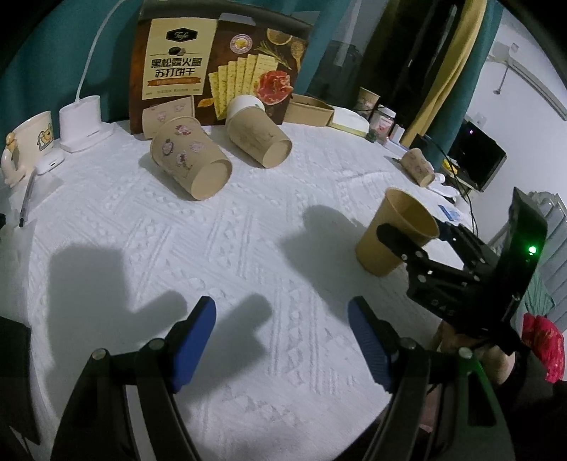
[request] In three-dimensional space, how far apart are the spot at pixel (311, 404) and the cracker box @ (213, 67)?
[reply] 46.6cm
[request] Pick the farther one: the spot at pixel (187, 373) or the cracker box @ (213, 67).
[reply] the cracker box @ (213, 67)
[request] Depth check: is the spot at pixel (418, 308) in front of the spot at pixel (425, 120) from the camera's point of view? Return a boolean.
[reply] true
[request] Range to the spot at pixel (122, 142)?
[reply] 26.6cm
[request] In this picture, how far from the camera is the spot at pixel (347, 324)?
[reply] 17.9cm
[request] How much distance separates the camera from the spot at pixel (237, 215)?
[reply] 22.9cm
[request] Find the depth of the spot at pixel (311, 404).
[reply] 12.6cm
